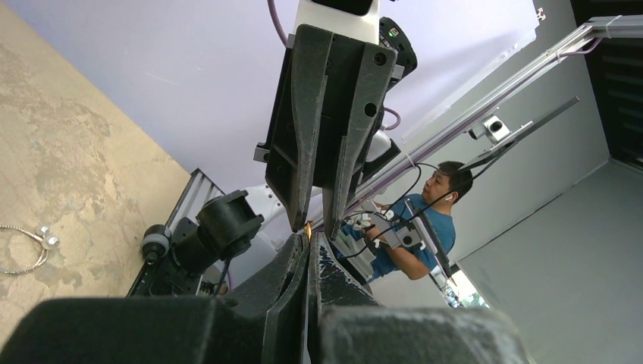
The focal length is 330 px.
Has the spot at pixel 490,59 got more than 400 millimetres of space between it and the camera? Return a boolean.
true
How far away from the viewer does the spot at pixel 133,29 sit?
624 millimetres
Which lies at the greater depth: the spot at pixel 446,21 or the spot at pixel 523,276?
the spot at pixel 523,276
